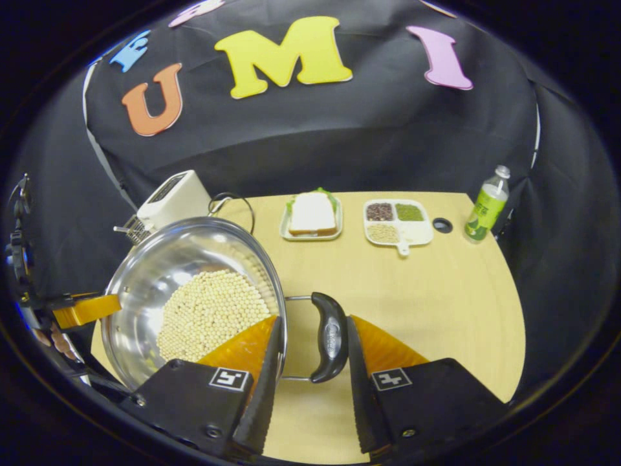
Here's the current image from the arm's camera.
Which one is less deep in the scene, the green bottle seen at (488, 204) or the pot seen at (154, 272)? Tell me briefly. -> The pot, I think.
Which one is less deep in the scene, the surface at (231, 327) or the compartment tray seen at (397, 223)? Tell me briefly. -> The surface at (231, 327), I think.
Which one is less deep in the scene, the surface at (449, 166) or the surface at (268, 86)? Tell me briefly. -> The surface at (268, 86), I think.
Which one is less deep in the scene, the sandwich plate seen at (312, 217) or the surface at (348, 274)? Tell me briefly. -> The surface at (348, 274), I think.
Which one is less deep in the scene, the surface at (239, 293) or the surface at (446, 168)? Tell me briefly. -> The surface at (239, 293), I think.
Give the depth of the surface at (382, 285) relative to the camera. Answer in a sentence. -> I'd estimate 369 mm.
need distance the green bottle seen at (488, 204) to the pot seen at (154, 272)
Answer in a sentence. -> It comes to 598 mm.
